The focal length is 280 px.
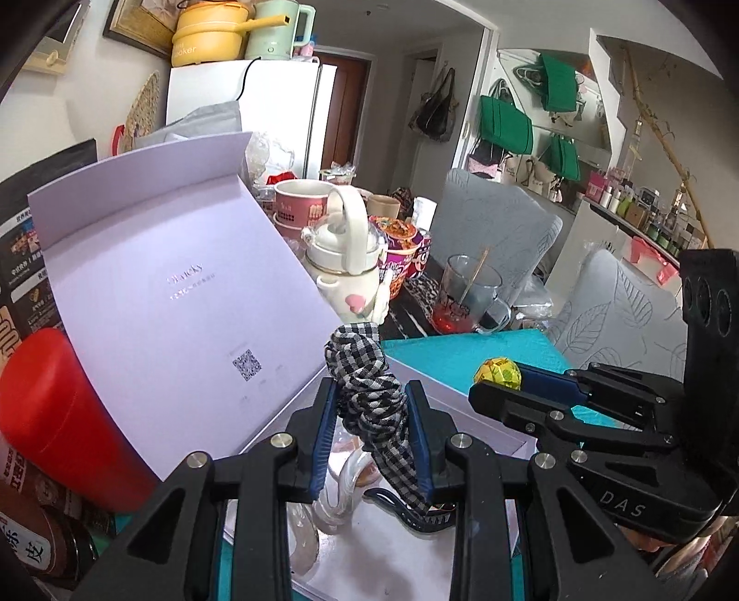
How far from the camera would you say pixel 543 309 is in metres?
1.474

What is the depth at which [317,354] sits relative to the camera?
9.91 inches

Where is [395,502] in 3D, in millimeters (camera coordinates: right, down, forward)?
(23, 157, 197)

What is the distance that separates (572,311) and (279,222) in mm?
559

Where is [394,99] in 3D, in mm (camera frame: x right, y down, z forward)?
(287, -2326, 2440)

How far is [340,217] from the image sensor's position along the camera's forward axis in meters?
0.279

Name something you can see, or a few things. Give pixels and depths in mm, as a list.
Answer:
- checkered scrunchie (370,398): 103 mm

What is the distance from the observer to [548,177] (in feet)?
5.931

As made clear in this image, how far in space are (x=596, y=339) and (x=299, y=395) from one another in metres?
0.554

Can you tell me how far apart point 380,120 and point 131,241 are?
3.379m

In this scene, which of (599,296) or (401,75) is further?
(401,75)

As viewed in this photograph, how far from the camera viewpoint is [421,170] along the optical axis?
7.012ft

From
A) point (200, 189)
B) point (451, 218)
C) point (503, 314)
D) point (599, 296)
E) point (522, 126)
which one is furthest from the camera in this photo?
point (522, 126)

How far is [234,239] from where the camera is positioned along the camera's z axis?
233mm

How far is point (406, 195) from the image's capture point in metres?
2.327

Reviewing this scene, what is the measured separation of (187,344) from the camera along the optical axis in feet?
0.576

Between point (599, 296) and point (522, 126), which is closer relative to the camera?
point (599, 296)
